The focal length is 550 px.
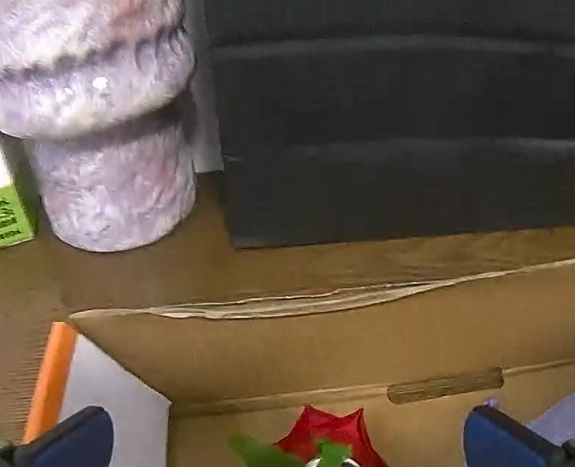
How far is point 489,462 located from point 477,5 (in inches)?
9.53

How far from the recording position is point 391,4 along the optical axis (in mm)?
273

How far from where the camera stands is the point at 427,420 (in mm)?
238

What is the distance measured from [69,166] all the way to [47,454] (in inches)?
9.74

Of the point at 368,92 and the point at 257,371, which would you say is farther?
the point at 368,92

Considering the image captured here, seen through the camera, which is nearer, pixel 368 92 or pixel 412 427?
pixel 412 427

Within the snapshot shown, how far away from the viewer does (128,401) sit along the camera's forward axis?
0.719ft

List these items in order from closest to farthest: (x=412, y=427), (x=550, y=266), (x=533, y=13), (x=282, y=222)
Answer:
(x=550, y=266), (x=412, y=427), (x=533, y=13), (x=282, y=222)

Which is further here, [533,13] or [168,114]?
[168,114]

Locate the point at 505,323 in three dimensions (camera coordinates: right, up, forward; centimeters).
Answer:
(9.7, -3.9, 23.1)

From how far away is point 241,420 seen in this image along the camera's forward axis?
0.801 ft

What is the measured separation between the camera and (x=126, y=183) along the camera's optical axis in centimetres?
33.2

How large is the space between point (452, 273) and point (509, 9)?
16.0 centimetres

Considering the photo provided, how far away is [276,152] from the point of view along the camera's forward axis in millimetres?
319

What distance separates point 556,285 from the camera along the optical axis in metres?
0.220

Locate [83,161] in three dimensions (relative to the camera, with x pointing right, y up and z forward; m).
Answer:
(-0.123, 0.045, 0.318)

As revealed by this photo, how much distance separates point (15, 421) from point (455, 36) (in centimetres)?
31.5

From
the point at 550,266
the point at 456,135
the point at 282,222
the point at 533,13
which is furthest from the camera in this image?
the point at 282,222

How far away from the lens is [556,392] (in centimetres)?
24.1

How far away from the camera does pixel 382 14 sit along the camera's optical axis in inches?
10.86

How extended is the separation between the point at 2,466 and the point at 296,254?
0.274 meters

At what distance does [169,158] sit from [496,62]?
0.210 metres

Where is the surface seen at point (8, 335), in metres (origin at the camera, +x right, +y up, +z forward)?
(-0.171, -0.060, 0.304)
